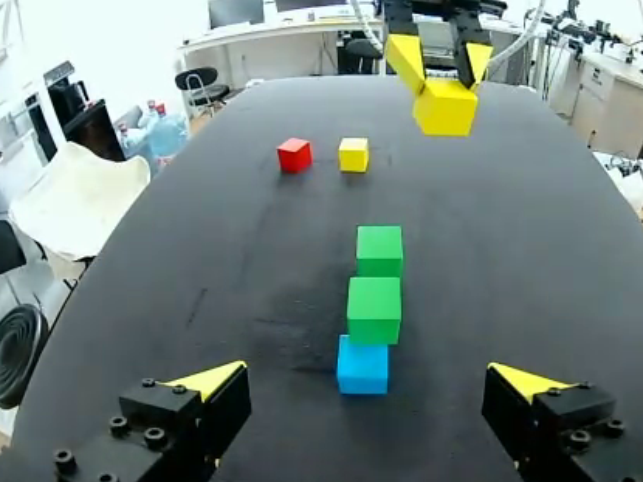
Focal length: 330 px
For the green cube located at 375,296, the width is thirty millimetres.
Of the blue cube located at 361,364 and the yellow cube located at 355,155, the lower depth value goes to the blue cube.
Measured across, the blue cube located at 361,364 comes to thirty millimetres.
